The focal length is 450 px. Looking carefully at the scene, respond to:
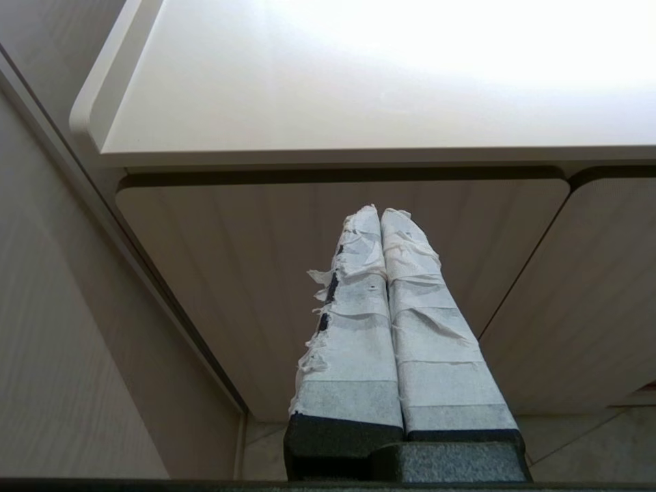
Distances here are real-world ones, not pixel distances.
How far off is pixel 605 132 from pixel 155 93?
39.7cm

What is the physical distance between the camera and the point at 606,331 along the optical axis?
664 mm

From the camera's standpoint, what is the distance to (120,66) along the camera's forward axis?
40.2cm

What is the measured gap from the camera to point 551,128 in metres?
0.377

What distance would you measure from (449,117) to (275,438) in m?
0.967

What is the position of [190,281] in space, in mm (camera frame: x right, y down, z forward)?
(-164, 43, 534)

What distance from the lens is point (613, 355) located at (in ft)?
2.465

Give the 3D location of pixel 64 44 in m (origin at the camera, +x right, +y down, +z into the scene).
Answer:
(-0.249, -0.191, 0.429)

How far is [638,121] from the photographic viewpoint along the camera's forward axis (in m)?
0.381

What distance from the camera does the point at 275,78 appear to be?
42.1 cm

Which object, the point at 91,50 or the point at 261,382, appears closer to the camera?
the point at 91,50

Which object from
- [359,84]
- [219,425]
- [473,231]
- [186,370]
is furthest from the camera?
[219,425]

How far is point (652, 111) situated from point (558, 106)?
0.083 metres

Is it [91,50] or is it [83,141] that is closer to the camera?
[83,141]

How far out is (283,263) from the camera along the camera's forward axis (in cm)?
50.1

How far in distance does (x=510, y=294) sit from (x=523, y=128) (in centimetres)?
26.0

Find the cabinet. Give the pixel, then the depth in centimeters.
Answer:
(269,273), 52.0 centimeters

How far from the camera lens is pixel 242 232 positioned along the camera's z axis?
454mm
